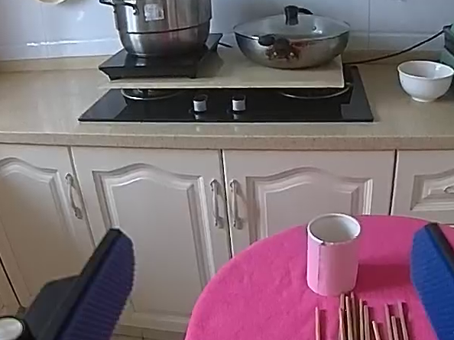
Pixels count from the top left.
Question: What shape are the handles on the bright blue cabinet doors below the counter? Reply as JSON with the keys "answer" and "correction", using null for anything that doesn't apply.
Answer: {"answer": "curved, bow-shaped pulls", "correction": "The cabinet doors are white, not bright blue."}

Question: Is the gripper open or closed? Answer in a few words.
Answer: It is open.

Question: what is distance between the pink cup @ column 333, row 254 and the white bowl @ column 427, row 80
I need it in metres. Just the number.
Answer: 0.655

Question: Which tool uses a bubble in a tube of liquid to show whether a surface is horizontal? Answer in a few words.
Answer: A spirit level

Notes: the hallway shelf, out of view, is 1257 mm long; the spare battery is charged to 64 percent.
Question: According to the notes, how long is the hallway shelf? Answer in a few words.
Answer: 1257 mm

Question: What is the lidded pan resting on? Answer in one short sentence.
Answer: The lidded pan is on a pale board laid over the black cooktop.

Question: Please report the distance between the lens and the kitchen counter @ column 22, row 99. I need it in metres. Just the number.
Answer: 1.373

